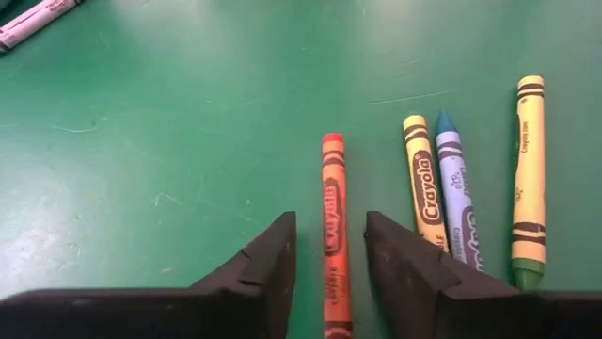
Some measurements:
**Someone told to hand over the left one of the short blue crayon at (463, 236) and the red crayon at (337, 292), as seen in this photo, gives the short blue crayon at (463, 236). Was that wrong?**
Yes

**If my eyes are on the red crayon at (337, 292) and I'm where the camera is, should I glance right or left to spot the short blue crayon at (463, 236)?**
Right

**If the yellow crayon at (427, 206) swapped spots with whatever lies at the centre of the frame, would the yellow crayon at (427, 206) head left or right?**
Left

